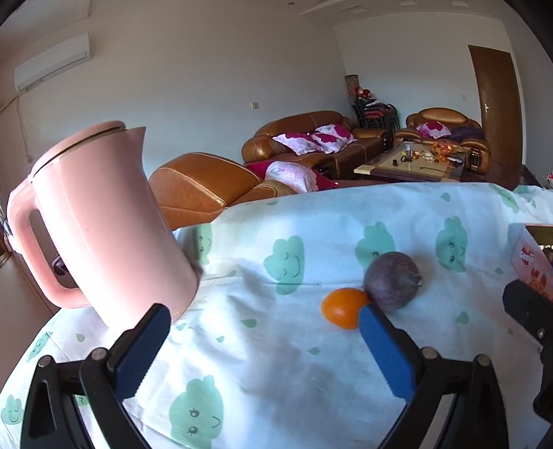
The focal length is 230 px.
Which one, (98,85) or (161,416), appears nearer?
(161,416)

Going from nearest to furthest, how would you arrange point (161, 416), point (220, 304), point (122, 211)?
1. point (161, 416)
2. point (122, 211)
3. point (220, 304)

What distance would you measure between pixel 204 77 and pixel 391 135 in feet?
9.856

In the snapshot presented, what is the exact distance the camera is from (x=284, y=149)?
7.624 feet

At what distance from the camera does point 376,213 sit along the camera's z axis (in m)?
0.223

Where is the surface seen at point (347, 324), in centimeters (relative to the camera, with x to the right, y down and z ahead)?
(5.5, 7.6, 15.6)

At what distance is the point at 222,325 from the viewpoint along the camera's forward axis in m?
0.189

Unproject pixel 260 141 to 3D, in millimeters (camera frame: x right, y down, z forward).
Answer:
(-173, -916, 2383)

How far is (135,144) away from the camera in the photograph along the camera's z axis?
18.5cm

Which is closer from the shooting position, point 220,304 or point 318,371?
point 318,371

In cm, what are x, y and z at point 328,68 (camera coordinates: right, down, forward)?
(97.9, -284.5, 333.8)

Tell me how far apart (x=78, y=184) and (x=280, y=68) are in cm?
336.1

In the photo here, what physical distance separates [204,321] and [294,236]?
0.423ft

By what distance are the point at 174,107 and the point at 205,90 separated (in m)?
0.413

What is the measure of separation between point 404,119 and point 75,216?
461.1 centimetres

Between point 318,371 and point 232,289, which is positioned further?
point 232,289

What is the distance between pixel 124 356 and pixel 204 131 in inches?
97.18

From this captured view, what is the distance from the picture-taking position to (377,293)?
0.159 metres

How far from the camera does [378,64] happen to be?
317.1 cm

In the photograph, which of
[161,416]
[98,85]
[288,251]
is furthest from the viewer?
[98,85]

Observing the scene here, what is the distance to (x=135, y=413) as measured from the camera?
10.9 centimetres

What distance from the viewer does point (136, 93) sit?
1.590m

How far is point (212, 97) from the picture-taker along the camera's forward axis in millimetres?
2151
